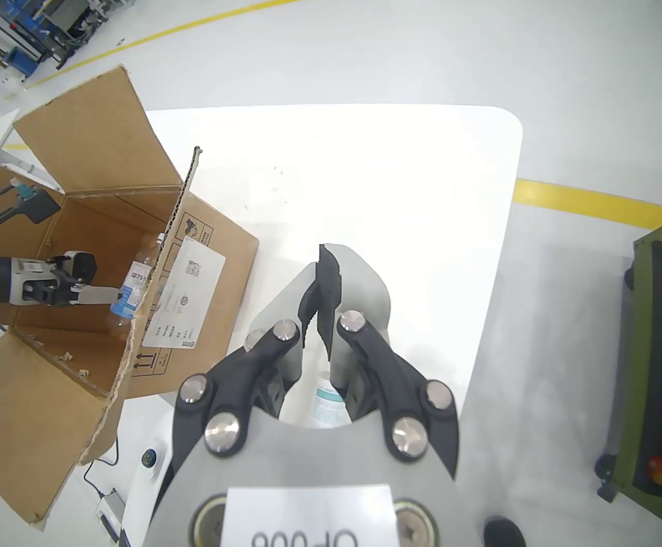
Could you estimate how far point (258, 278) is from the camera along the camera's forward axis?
0.406m

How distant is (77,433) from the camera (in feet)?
0.705

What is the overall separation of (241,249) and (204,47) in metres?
2.440

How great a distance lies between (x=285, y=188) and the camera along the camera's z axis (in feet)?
1.446

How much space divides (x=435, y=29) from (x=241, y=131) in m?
1.409

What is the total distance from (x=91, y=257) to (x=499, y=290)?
3.434 feet

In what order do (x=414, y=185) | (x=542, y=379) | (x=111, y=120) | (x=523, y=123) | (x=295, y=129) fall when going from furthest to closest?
(x=523, y=123), (x=542, y=379), (x=295, y=129), (x=414, y=185), (x=111, y=120)

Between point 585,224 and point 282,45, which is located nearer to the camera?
point 585,224

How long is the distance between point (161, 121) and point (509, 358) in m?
1.239

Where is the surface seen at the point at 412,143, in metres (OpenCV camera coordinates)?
(0.144, -0.189, 0.381)

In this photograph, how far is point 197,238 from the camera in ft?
0.961

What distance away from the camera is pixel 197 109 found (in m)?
0.611

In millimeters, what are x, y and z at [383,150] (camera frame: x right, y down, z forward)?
(101, -182, 395)

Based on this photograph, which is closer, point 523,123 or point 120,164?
point 120,164

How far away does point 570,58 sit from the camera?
0.929 metres

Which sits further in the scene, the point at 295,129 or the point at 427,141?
the point at 295,129

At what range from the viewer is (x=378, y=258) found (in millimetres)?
348

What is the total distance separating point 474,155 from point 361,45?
147.6cm

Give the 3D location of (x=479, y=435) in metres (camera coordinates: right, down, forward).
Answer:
(0.488, 0.523, 0.714)

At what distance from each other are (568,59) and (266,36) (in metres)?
1.792

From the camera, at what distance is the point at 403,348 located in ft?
0.994

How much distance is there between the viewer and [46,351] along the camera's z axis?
0.299 meters

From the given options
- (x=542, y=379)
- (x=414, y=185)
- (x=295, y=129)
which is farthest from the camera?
(x=542, y=379)
